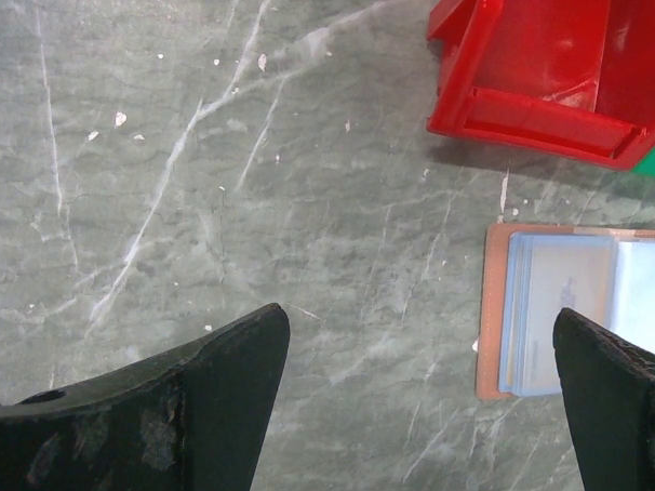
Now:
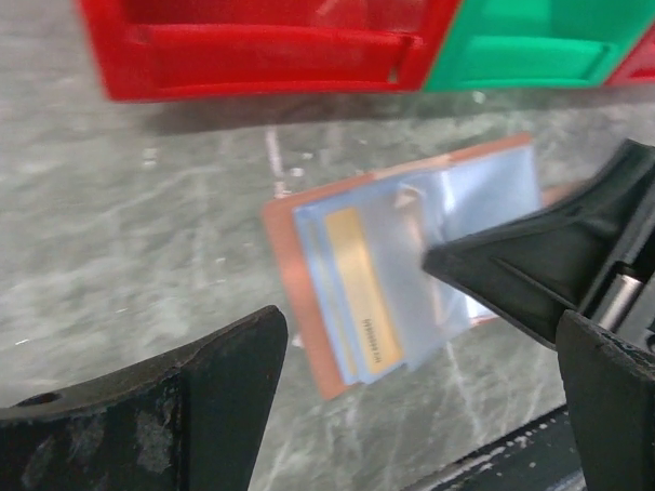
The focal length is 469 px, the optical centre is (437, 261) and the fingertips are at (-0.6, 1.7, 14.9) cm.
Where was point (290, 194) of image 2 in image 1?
[508, 224]
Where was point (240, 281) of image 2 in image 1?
[451, 283]
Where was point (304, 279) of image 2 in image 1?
[500, 295]
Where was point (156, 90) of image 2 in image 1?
[460, 128]
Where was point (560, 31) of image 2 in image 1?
out of view
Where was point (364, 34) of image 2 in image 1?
[606, 119]
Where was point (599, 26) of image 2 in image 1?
out of view
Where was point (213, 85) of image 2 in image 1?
[495, 134]
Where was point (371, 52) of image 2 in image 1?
[606, 134]
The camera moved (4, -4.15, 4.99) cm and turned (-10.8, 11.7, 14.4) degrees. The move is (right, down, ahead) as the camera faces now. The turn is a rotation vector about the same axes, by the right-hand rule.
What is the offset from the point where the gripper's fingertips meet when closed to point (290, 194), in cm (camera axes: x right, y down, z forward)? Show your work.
Match in image 1: (508, 224)
Lens distortion: small
Corrected for the turn = (508, 224) rotated by (10.8, -11.7, -14.4) degrees = (390, 129)
Disparity in x = 390 − 290 = 100 px
Pixels from centre = 390 − 437 = -47 px
Depth = (focal length × move right − pixels from centre × move ahead) / disparity = (469 × 4 − (-47) × 4.99) / 100 = (1876 − (-234.53)) / 100 = 2110.53 / 100 = 21.1 cm
Right of the camera = (x − centre x) × depth / focal length = (290 − 437) × 21.1 / 469 = -6.6 cm
Down from the camera = (y − centre y) × depth / focal length = (194 − 261) × 21.1 / 469 = -3.0 cm
From the fingertips = (right, down, depth) − fingertips = (-6.6, -3.0, 21.1) − (-0.6, 1.7, 14.9) = (-6.0, -4.7, 6.2) cm
Between the fingers? no
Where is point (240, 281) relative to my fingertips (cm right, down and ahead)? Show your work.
Match in image 1: (451, 283)
Lens distortion: small
Corrected for the turn = (451, 283) rotated by (10.8, -11.7, -14.4) degrees = (349, 202)
Disparity in x = 349 − 240 = 109 px
Pixels from centre = 349 − 437 = -88 px
Depth = (focal length × move right − pixels from centre × move ahead) / disparity = (469 × 4 − (-88) × 4.99) / 109 = (1876 − (-439.12)) / 109 = 2315.12 / 109 = 21.2 cm
Right of the camera = (x − centre x) × depth / focal length = (240 − 437) × 21.2 / 469 = -8.9 cm
Down from the camera = (y − centre y) × depth / focal length = (281 − 261) × 21.2 / 469 = 0.9 cm
From the fingertips = (right, down, depth) − fingertips = (-8.9, 0.9, 21.2) − (-0.6, 1.7, 14.9) = (-8.3, -0.8, 6.3) cm
Between the fingers? no
